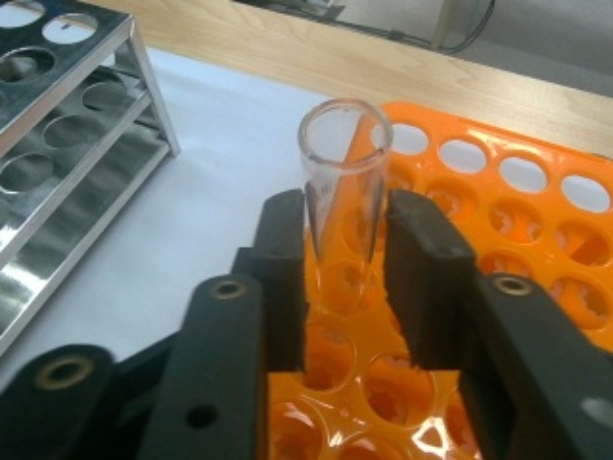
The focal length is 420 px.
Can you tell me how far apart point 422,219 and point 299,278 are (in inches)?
1.18

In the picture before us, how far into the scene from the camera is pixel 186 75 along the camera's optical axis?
0.251 metres

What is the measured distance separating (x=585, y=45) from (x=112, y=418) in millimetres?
1858

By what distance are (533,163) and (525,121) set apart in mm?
130

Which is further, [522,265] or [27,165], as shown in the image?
[27,165]

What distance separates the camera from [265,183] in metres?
0.207

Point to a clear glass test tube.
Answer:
[343, 177]

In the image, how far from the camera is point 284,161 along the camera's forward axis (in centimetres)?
21.5

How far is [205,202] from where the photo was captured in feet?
0.657

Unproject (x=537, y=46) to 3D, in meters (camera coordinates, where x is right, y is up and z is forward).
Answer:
(0.814, 0.645, 1.440)

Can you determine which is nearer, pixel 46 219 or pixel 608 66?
pixel 46 219

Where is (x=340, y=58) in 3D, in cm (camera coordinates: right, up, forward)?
(2.4, 12.2, 29.5)

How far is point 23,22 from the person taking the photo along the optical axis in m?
0.156

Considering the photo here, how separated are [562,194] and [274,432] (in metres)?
0.125

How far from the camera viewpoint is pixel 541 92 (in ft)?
0.919

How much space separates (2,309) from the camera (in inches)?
6.00

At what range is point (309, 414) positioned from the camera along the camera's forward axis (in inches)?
4.13

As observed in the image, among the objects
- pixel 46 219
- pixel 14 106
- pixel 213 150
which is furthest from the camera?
pixel 213 150
